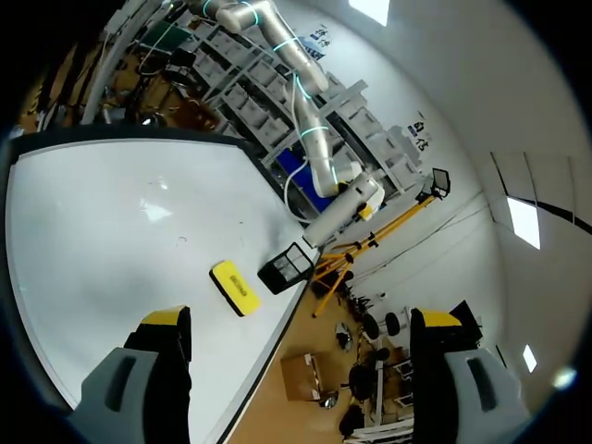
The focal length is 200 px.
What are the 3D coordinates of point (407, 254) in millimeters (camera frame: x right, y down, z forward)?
(1506, 403, 2448)

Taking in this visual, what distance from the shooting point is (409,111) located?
1.884m

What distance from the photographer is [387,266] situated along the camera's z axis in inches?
101.22

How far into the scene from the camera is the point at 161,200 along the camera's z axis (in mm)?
329

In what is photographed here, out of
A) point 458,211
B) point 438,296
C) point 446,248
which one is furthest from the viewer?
point 438,296

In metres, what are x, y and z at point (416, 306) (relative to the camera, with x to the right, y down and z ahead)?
(1.926, 1.336, 2.633)

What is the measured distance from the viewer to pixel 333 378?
4.479ft

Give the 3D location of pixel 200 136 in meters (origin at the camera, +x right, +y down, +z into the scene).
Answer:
(-0.360, -0.322, 0.579)

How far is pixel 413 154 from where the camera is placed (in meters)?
2.064

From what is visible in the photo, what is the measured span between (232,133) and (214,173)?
6.300 feet

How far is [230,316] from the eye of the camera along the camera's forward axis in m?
0.315

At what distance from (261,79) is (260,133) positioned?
0.697m

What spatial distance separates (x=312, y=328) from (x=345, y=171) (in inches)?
61.79

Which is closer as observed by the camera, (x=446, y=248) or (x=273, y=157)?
(x=273, y=157)

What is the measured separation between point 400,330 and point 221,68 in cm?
500.1

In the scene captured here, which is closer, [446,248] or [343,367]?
[343,367]

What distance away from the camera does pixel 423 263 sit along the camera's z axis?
242.0 centimetres

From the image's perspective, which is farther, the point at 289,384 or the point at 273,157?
the point at 273,157

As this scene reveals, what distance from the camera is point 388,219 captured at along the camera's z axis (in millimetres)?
2361

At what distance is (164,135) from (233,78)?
7.895 ft

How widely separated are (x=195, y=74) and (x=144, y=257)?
3.362m

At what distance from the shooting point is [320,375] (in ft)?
4.228

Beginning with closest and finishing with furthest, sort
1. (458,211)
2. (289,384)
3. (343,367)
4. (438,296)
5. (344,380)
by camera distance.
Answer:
(289,384)
(344,380)
(343,367)
(458,211)
(438,296)
